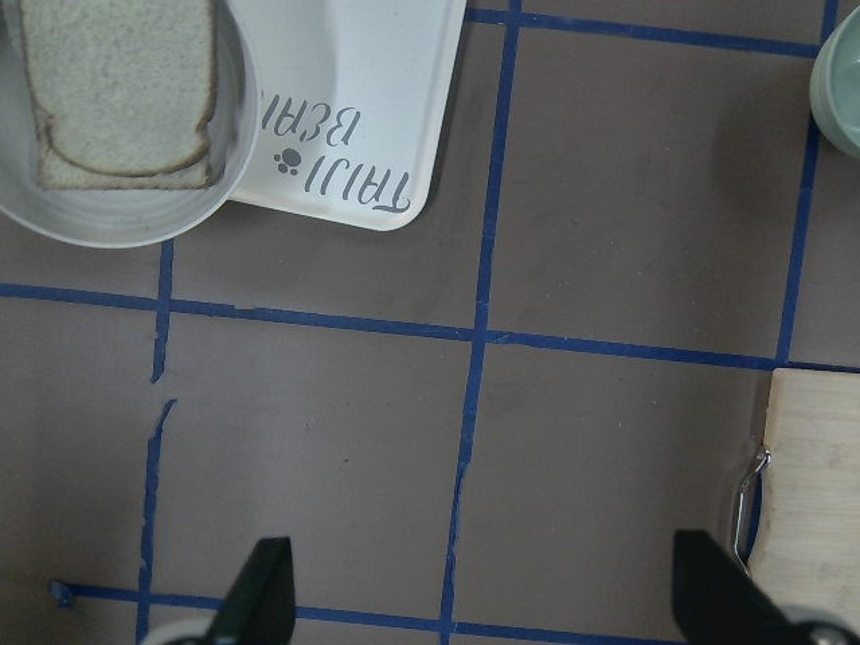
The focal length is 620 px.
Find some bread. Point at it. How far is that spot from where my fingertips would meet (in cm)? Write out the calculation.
Where the fingertips would meet: at (480, 552), depth ≈ 16.0 cm
Bread: at (121, 70), depth ≈ 39.2 cm
Ahead = object depth − fingertip depth = 39.2 − 16.0 = 23.2 cm
Right of the fingertips ≈ -21.1 cm
Down from the fingertips ≈ -21.7 cm
Straight-line distance = √(ahead² + right² + down²) = √(23.2² + (-21.1)² + (-21.7)²) = 38.1 cm
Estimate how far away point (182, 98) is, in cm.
39.7
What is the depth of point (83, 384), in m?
0.48
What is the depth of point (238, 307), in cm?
47.8
